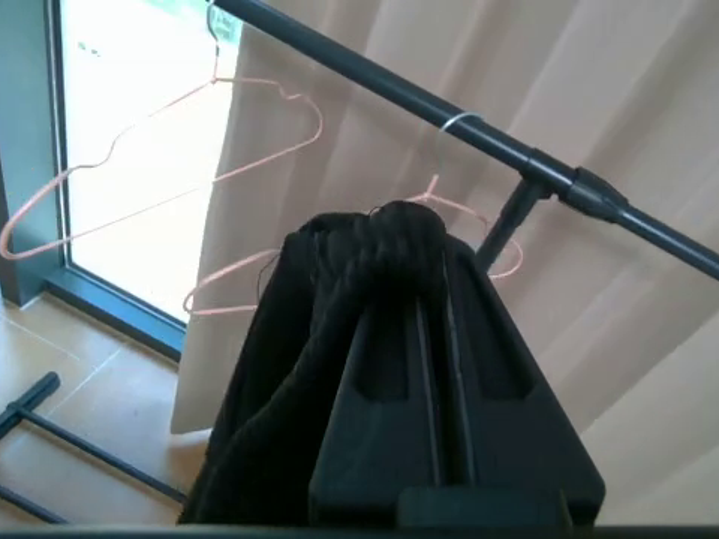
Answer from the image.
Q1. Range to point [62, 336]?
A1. 144.9cm

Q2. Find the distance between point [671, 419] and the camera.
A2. 77.1cm

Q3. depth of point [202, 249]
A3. 91.6cm

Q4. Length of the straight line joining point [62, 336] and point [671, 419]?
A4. 154.3cm

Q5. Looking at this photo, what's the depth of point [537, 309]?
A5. 76.0cm

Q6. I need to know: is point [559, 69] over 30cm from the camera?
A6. Yep

